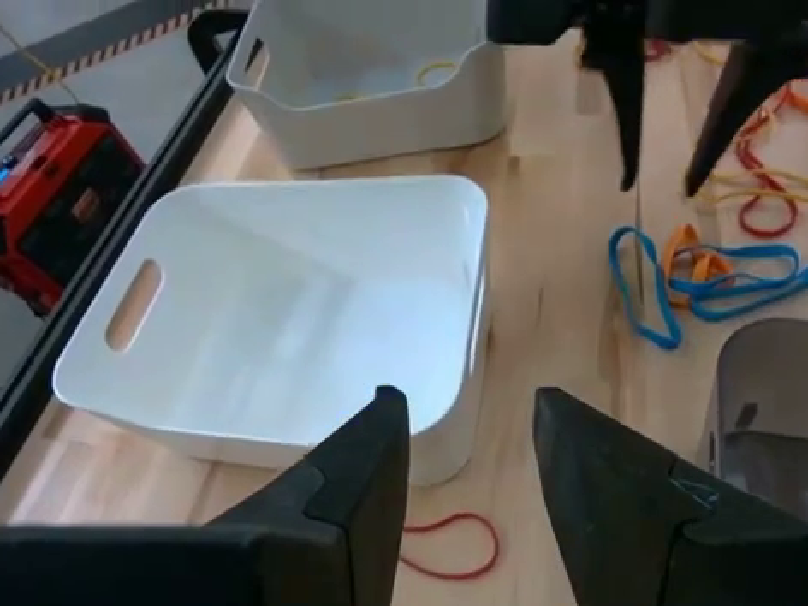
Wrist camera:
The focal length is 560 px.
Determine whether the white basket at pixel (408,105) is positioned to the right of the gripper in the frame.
no
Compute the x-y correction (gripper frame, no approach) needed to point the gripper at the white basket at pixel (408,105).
left by 0.8 inches / up by 2.4 inches
